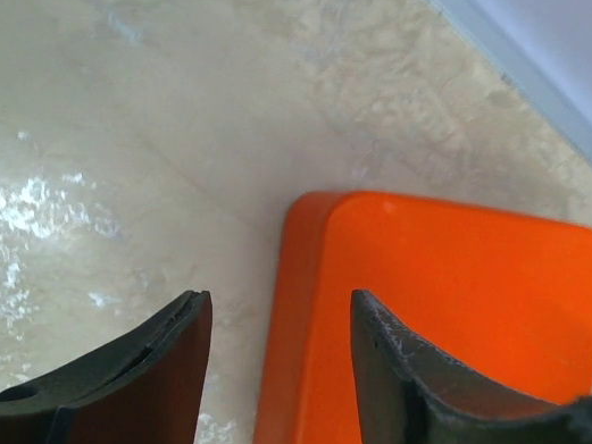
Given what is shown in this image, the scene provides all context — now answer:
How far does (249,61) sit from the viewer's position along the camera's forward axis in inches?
10.73

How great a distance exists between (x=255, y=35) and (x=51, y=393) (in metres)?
0.24

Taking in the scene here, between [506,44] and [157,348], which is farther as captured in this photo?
[506,44]

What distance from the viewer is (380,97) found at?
301mm

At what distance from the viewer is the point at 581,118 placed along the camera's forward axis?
1.178 ft

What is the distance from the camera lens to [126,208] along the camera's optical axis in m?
0.26

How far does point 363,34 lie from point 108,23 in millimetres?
145

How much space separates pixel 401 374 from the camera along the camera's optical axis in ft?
0.27

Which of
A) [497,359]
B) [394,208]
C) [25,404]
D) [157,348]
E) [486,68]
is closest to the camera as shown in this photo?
[25,404]

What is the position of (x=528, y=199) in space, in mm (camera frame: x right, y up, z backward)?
(167, 16, -346)

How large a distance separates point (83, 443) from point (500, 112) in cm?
33.6

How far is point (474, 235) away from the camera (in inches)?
9.66

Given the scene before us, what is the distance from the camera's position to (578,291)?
0.27 meters

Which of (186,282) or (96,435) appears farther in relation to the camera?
(186,282)

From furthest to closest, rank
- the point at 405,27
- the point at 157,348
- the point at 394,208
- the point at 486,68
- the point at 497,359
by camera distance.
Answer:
1. the point at 486,68
2. the point at 405,27
3. the point at 497,359
4. the point at 394,208
5. the point at 157,348

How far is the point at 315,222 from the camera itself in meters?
0.23

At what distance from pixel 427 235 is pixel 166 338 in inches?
6.48

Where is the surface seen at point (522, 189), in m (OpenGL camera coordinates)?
(0.161, 0.024, -0.343)

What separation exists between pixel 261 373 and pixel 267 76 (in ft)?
0.56

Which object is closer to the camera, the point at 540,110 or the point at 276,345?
the point at 276,345

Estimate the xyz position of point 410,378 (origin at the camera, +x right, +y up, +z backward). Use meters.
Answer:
(0.019, -0.026, -0.081)

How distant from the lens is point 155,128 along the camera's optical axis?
25.7 centimetres

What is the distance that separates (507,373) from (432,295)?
6.6 cm
